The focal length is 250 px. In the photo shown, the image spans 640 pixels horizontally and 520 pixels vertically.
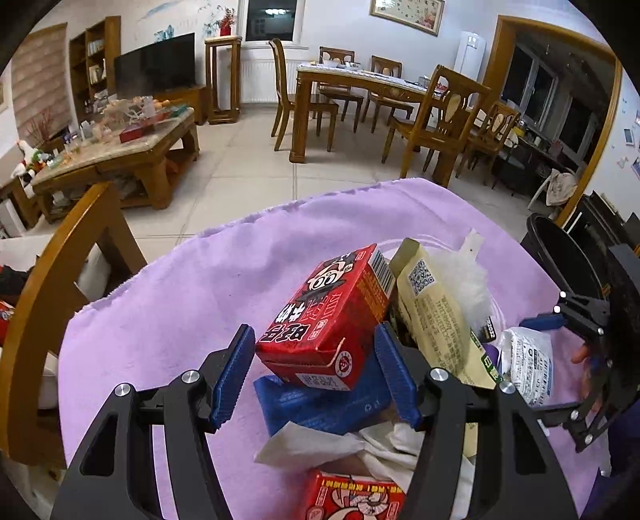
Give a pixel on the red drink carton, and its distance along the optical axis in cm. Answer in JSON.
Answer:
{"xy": [332, 324], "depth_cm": 9.7}

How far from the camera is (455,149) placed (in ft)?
4.87

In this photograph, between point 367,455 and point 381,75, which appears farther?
point 381,75

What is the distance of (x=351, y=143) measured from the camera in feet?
7.23

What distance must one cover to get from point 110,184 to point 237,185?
1015 mm

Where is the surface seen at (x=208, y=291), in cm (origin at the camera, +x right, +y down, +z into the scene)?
(-7.9, 1.7, 17.1)

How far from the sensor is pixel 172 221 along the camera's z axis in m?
1.23

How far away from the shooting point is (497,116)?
176.4cm

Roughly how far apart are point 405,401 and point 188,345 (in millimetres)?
139

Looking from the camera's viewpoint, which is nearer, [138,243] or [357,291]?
[357,291]

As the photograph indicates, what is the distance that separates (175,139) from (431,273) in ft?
5.62

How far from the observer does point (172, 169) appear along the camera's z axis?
1395 millimetres

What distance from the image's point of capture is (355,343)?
10.4 cm

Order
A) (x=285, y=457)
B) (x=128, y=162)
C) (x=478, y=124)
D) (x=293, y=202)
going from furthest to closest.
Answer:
(x=478, y=124) → (x=128, y=162) → (x=293, y=202) → (x=285, y=457)

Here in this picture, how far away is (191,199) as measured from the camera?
138.1 centimetres

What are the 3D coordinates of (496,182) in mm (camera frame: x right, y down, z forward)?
(2191, -1035, 2264)

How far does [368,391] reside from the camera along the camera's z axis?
0.11m

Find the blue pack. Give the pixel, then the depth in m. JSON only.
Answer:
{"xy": [324, 404], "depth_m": 0.109}

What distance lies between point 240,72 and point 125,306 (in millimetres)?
3218
